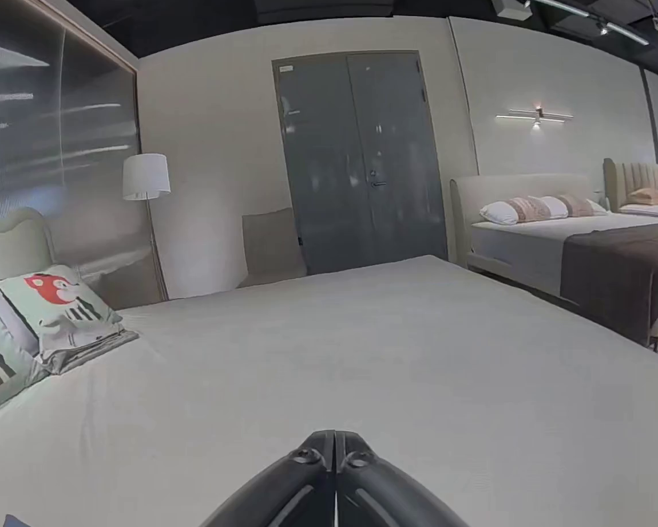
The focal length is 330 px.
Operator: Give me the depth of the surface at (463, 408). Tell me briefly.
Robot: It's roughly 0.39 meters from the lens.
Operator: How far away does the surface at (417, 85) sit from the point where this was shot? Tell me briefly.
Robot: Maybe 2.86 meters.
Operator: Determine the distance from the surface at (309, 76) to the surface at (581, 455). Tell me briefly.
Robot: It's about 3.27 meters.
